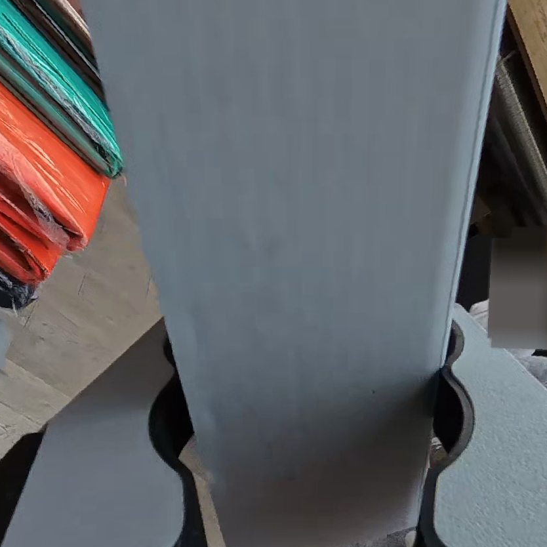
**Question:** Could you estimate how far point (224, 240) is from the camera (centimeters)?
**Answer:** 8.3 centimeters

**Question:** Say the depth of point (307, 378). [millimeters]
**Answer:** 98 millimeters

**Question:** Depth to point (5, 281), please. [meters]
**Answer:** 0.671 meters

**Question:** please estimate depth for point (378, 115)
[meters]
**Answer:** 0.075 meters

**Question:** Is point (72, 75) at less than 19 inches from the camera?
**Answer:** No

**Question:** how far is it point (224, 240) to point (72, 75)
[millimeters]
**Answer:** 829 millimeters

